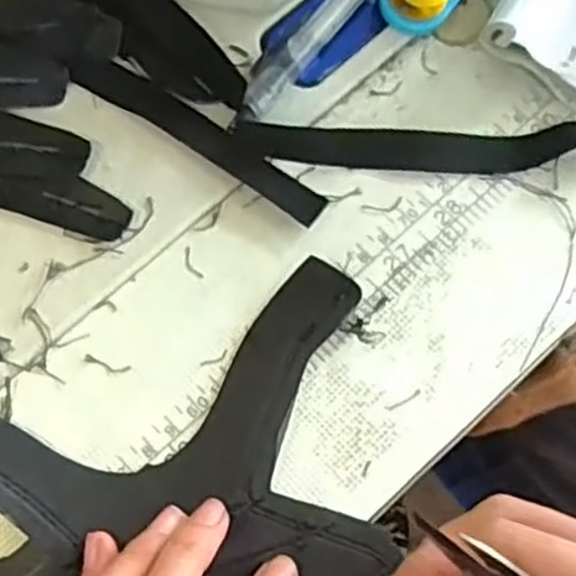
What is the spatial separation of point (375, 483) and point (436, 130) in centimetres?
13.0

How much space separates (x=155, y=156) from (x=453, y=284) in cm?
11.3

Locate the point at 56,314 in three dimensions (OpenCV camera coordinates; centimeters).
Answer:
(-7.9, 0.9, 27.1)

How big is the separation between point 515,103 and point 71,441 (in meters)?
0.199

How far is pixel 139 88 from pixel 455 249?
0.126 meters

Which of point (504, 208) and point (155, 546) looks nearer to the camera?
point (155, 546)

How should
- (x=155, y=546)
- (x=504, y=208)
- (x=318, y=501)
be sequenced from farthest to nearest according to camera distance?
(x=504, y=208), (x=318, y=501), (x=155, y=546)

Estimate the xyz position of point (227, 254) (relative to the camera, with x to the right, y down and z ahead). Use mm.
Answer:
(-21, -12, 285)

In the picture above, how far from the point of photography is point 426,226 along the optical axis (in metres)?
0.290

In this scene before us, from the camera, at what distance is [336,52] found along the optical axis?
0.312 meters

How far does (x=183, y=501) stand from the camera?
0.818 feet

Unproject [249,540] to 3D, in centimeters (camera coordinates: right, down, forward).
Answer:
(-1.2, 7.8, 24.7)

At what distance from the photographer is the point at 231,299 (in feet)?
0.912

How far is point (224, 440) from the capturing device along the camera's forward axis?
0.260m

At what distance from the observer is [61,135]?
11.08 inches

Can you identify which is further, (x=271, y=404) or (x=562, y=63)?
(x=562, y=63)

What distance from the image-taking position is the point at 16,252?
0.274 metres

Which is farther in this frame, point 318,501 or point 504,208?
point 504,208

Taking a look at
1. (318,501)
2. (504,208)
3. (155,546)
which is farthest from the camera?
(504,208)

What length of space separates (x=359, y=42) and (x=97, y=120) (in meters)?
0.103

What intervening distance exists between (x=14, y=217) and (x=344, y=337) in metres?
0.121

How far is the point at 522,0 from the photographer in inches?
11.61

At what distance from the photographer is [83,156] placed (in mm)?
281
